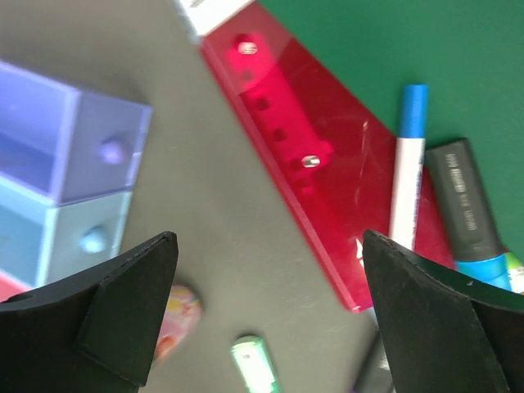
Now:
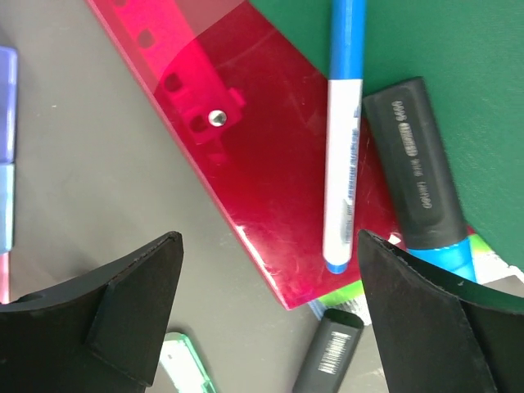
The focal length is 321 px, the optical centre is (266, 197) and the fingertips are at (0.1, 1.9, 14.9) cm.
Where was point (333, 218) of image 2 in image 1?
[398, 237]
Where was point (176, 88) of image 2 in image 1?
[281, 139]
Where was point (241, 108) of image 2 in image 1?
[330, 155]
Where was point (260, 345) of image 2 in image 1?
[324, 349]
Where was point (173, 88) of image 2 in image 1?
[279, 138]
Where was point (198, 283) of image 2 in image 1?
[275, 292]
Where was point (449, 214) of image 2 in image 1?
[488, 235]
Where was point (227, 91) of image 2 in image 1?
[320, 142]
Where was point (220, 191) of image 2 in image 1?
[308, 215]
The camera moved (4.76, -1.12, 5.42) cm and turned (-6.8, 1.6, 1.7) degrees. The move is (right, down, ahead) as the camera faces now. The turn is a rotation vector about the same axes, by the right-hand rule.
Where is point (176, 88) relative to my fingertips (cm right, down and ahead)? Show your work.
Same point in image 1: (281, 139)
Lens distortion: small
Without the rotation = (281, 139) rotated by (6.8, -1.6, -1.7) degrees = (270, 98)
Shift in x = 270 - 176 = 94 px
Pixels from centre = 270 - 266 = 4 px
Depth = (focal length * move right - pixels from centre * move ahead) / shift = (321 * 4.76 - 4 * 5.42) / 94 = (1527.96 - 21.68) / 94 = 1506.28 / 94 = 16.0 cm
Right of the camera = (x - centre x) * depth / focal length = (176 - 266) * 16.0 / 321 = -4.5 cm
Down from the camera = (y - centre y) * depth / focal length = (88 - 197) * 16.0 / 321 = -5.4 cm
Offset = (right, down, depth) - fingertips = (-4.5, -5.4, 16.0) - (0.1, 1.9, 14.9) = (-4.6, -7.3, 1.1) cm
Between the fingers? no
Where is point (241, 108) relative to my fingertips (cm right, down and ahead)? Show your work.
Same point in image 1: (330, 155)
Lens distortion: small
Without the rotation = (330, 155) rotated by (6.8, -1.6, -1.7) degrees = (320, 114)
Shift in x = 320 - 241 = 79 px
Pixels from centre = 320 - 266 = 54 px
Depth = (focal length * move right - pixels from centre * move ahead) / shift = (321 * 4.76 - 54 * 5.42) / 79 = (1527.96 - 292.68) / 79 = 1235.28 / 79 = 15.6 cm
Right of the camera = (x - centre x) * depth / focal length = (241 - 266) * 15.6 / 321 = -1.2 cm
Down from the camera = (y - centre y) * depth / focal length = (108 - 197) * 15.6 / 321 = -4.3 cm
Offset = (right, down, depth) - fingertips = (-1.2, -4.3, 15.6) - (0.1, 1.9, 14.9) = (-1.3, -6.2, 0.7) cm
Between the fingers? no
